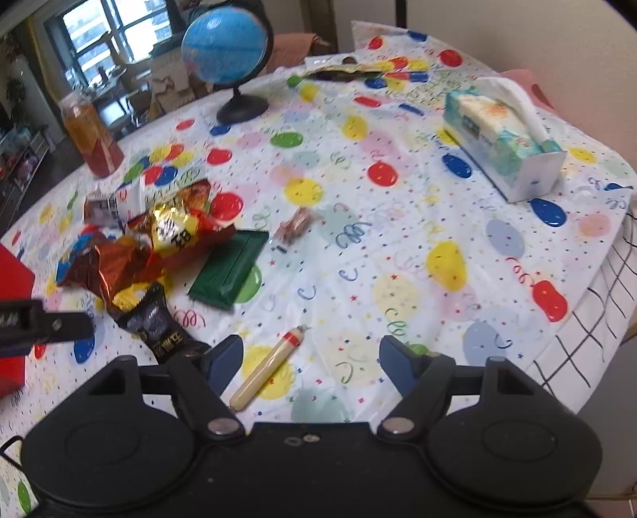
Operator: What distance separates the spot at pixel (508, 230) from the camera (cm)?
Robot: 26.3 centimetres
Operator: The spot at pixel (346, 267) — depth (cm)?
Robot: 26.5 centimetres
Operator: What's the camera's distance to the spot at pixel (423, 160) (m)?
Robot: 0.326 metres
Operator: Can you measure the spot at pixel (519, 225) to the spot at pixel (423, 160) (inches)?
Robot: 5.5 inches
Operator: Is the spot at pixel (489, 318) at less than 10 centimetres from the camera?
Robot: Nope
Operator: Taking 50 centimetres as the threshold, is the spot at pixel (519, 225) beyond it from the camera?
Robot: Nope
